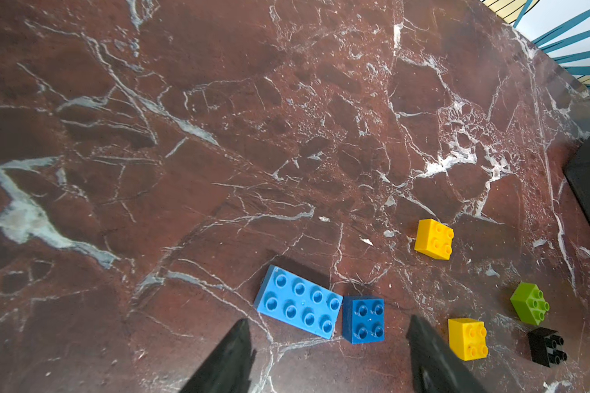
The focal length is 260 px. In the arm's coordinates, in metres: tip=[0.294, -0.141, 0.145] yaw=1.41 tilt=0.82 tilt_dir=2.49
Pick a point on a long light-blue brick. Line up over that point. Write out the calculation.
Long light-blue brick: at (298, 307)
Where the gripper would land: (254, 284)
Gap right in the image ~ 0.030 m
Gap up in the image ~ -0.015 m
Image right, in the arm's axes = (cos(yaw), sin(yaw)) = (cos(1.41), sin(1.41)) = (0.160, 0.987)
Image up, in the arm's axes = (-sin(yaw), cos(yaw)) = (-0.987, 0.160)
Move = gap right * image right + gap up * image up = 0.030 * (0.160, 0.987) + (-0.015) * (-0.987, 0.160) = (0.020, 0.027) m
New position = tip + move = (0.294, -0.141) + (0.020, 0.027) = (0.314, -0.114) m
Length of the move = sqrt(0.020**2 + 0.027**2) = 0.034 m
Lined up before the move (within 0.02 m)? 0.034 >= 0.02, so no
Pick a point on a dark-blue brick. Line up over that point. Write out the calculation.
Dark-blue brick: at (362, 319)
Where the gripper would land: (254, 284)
Gap right in the image ~ 0.087 m
Gap up in the image ~ -0.028 m
Image right, in the arm's axes = (cos(yaw), sin(yaw)) = (cos(1.41), sin(1.41)) = (0.160, 0.987)
Image up, in the arm's axes = (-sin(yaw), cos(yaw)) = (-0.987, 0.160)
Move = gap right * image right + gap up * image up = 0.087 * (0.160, 0.987) + (-0.028) * (-0.987, 0.160) = (0.042, 0.081) m
New position = tip + move = (0.294, -0.141) + (0.042, 0.081) = (0.336, -0.060) m
Length of the move = sqrt(0.042**2 + 0.081**2) = 0.091 m
Lined up before the move (within 0.02 m)? 0.091 >= 0.02, so no
